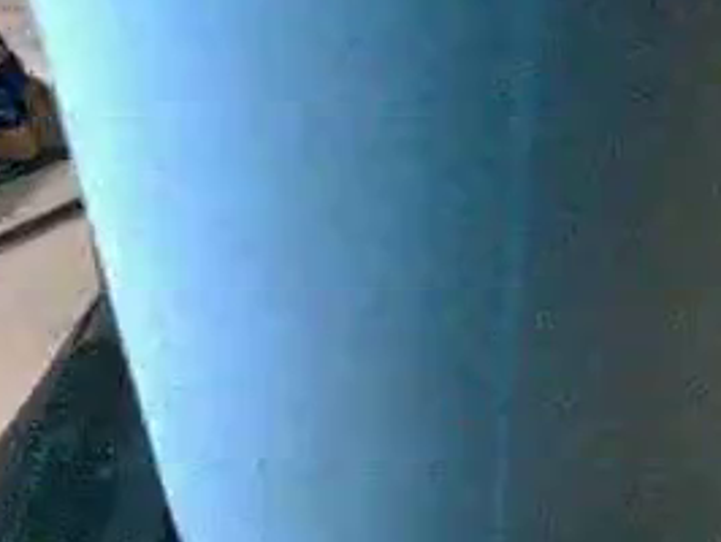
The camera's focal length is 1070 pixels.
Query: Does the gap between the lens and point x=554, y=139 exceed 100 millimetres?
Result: No
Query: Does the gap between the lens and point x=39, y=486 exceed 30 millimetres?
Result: Yes
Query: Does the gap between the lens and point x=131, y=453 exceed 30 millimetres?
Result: Yes
